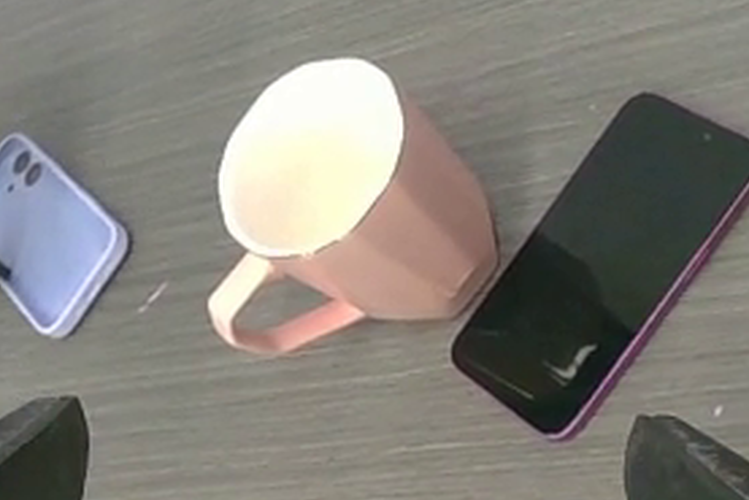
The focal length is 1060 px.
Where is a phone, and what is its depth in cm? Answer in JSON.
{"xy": [669, 179], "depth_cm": 43.3}
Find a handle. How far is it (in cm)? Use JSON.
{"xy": [252, 271], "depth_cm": 41.0}
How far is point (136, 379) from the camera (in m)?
0.562
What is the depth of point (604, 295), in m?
0.432
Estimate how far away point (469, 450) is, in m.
0.450
